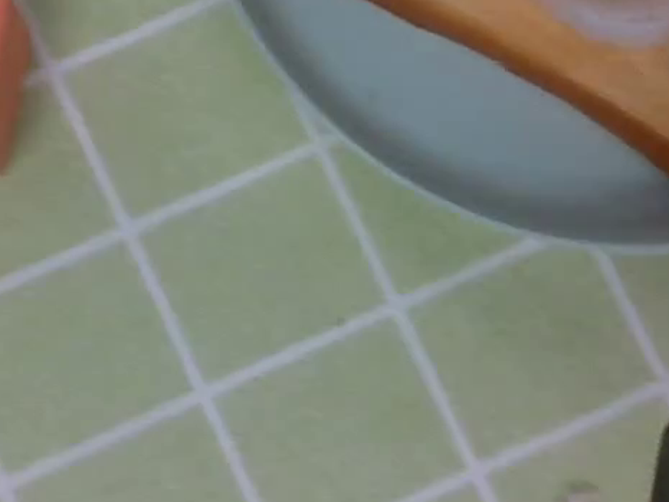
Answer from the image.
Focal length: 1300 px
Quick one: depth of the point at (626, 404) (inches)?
About 11.9 in.
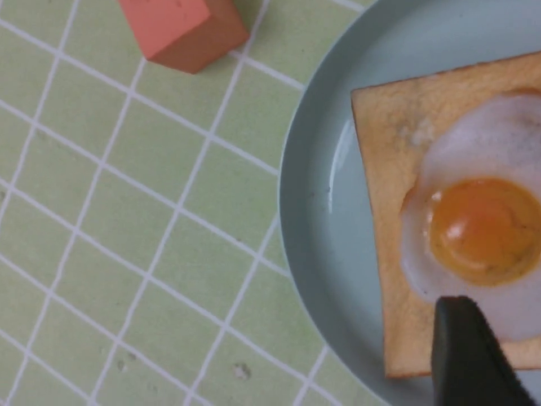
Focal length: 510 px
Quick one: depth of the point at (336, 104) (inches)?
About 8.7 in.
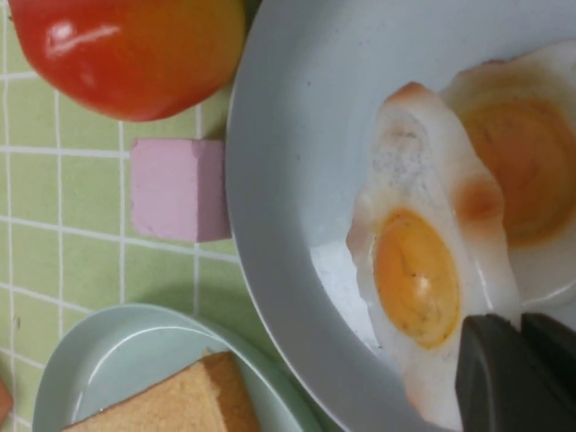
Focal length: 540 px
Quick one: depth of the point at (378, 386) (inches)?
About 7.1 in.
